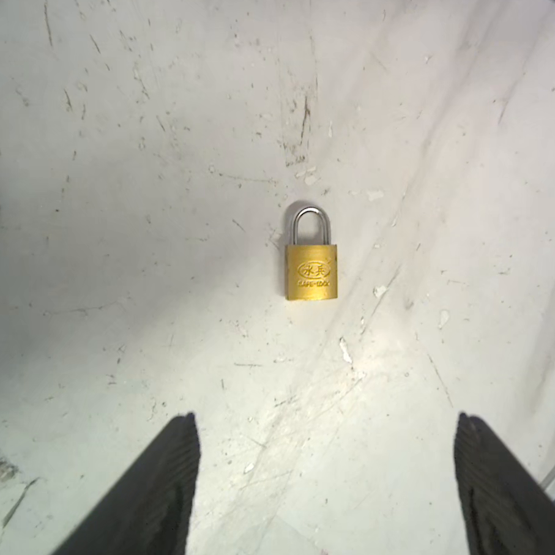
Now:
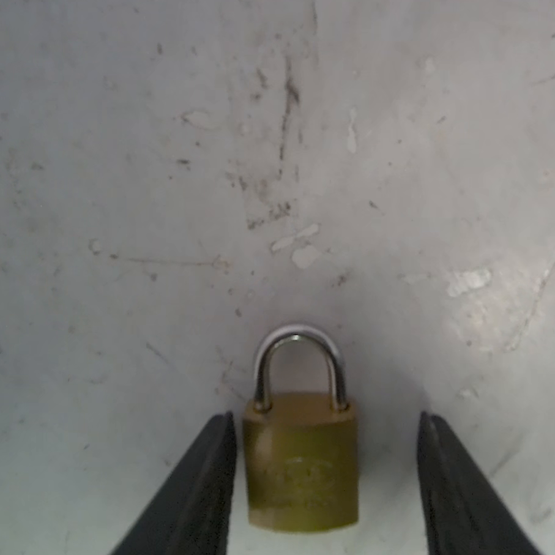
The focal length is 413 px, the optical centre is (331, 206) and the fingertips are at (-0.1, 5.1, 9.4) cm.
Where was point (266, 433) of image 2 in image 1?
[298, 251]
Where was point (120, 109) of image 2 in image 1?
[232, 107]
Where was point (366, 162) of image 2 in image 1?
[336, 142]
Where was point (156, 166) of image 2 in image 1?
[246, 134]
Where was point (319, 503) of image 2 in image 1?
[321, 283]
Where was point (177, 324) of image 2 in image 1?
[249, 210]
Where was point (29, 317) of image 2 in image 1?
[170, 203]
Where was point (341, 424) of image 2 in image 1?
[331, 247]
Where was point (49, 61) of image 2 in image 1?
[200, 82]
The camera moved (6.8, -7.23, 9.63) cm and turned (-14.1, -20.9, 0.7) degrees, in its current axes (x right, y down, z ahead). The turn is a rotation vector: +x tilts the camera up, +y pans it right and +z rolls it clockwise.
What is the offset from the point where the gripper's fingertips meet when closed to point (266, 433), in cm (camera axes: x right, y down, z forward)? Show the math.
Match in image 1: (298, 251)
Lens distortion: small
Corrected for the turn = (298, 251) rotated by (14.1, 20.9, -0.7) degrees = (453, 147)
Disparity in y = 147 - 433 = -286 px
Pixels from centre = 147 - 206 = -59 px
Depth = (focal length × move down - pixels from centre × move ahead) / disparity = (413 × (-7.23) - (-59) × 9.63) / (-286) = (-2985.99 - (-568.17)) / (-286) = -2417.82 / (-286) = 8.5 cm
Right of the camera ≈ -1.3 cm
Down from the camera ≈ 4.3 cm
Offset = (right, down, depth) - fingertips = (-1.3, 4.3, 8.5) - (-0.1, 5.1, 9.4) = (-1.2, -0.8, -0.9) cm
Between the fingers? maybe
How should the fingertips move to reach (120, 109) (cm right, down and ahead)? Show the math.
Match in image 1: (232, 107)
Lens distortion: small
Corrected for the turn = (232, 107) rotated by (14.1, 20.9, -0.7) degrees = (382, -7)
Disparity in x = 382 - 120 = 262 px
Pixels from centre = 382 - 331 = 51 px
Depth = (focal length × move right - pixels from centre × move ahead) / disparity = (413 × 6.8 - 51 × 9.63) / 262 = (2808.4 - 491.13) / 262 = 2317.27 / 262 = 8.8 cm
Right of the camera = (x - centre x) × depth / focal length = (120 - 331) × 8.8 / 413 = -4.5 cm
Down from the camera = (y - centre y) × depth / focal length = (109 - 206) × 8.8 / 413 = -2.1 cm
Offset = (right, down, depth) - fingertips = (-4.5, -2.1, 8.8) - (-0.1, 5.1, 9.4) = (-4.4, -7.2, -0.6) cm
Between the fingers? no
